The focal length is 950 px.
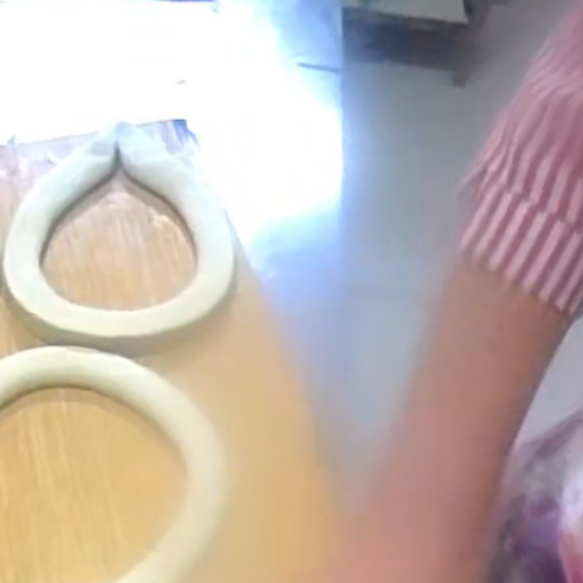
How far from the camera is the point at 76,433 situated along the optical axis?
20.50 inches

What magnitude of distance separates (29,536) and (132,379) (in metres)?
0.105

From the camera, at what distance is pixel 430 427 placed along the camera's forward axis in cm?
41.7

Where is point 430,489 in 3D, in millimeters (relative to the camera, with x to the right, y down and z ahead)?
(61, 87, 416)

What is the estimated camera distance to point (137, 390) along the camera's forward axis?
1.763ft

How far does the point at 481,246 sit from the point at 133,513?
0.758 feet

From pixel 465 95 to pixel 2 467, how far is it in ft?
6.615

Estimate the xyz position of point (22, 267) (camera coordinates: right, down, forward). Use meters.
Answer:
(-0.162, -0.014, 0.570)

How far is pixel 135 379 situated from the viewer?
1.771ft

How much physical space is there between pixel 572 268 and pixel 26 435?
303 millimetres

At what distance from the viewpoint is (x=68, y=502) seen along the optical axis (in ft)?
1.628

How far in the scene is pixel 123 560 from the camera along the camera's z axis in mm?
473

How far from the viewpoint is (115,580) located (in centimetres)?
46.6

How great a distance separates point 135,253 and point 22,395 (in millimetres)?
135

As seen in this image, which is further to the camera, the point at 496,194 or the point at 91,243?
the point at 91,243

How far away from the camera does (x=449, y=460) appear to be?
1.349 feet

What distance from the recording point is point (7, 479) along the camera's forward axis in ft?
1.650

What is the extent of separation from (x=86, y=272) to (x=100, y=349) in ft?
0.274

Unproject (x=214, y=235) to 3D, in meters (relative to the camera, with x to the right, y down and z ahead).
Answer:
(-0.051, -0.036, 0.625)
